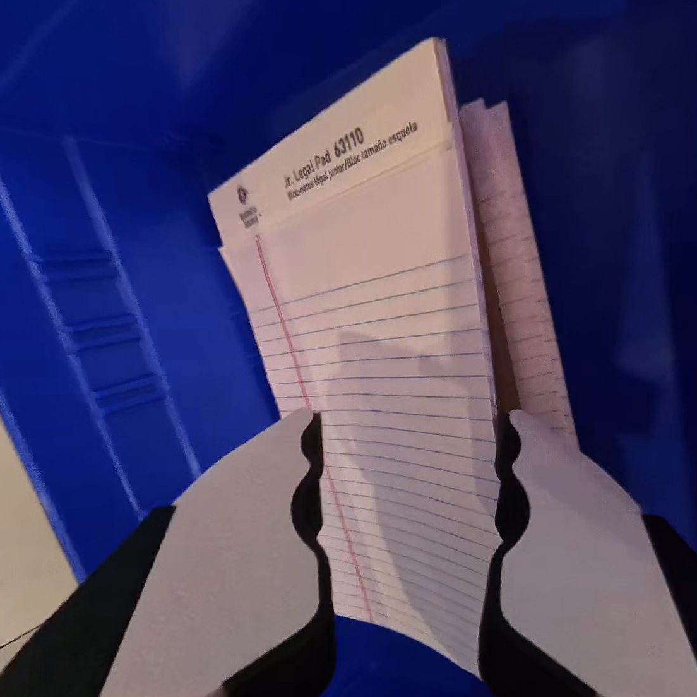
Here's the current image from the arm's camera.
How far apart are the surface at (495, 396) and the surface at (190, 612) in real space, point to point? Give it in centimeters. 10.3 cm or so.
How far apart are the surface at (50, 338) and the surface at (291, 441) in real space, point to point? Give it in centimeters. 11.2 cm or so.
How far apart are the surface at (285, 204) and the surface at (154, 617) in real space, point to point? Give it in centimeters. 14.5 cm or so.
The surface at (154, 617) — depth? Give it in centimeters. 6.9 cm from the camera.
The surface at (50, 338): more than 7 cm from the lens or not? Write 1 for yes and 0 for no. 1
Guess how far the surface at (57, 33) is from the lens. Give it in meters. The surface at (57, 33) sits about 0.151 m away.
